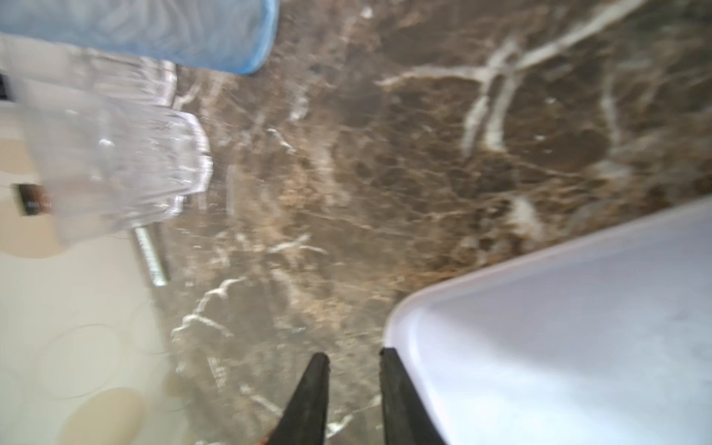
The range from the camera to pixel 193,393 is 39.8 centimetres.
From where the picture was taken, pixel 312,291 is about 16.5 centimetres away.
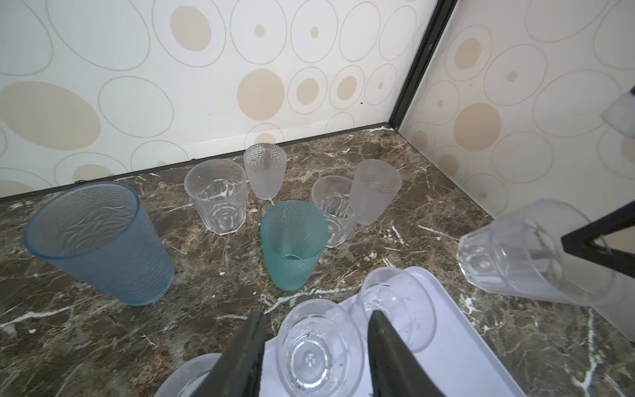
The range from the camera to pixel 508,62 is 45.9 centimetres.
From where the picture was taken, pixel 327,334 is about 29.5 centimetres away.
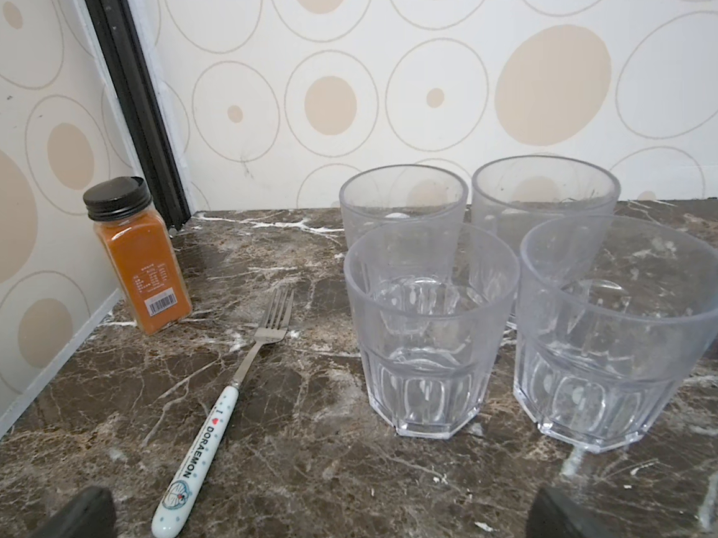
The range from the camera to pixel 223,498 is 21.1 centimetres.
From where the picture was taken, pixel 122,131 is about 45.5 centimetres away.
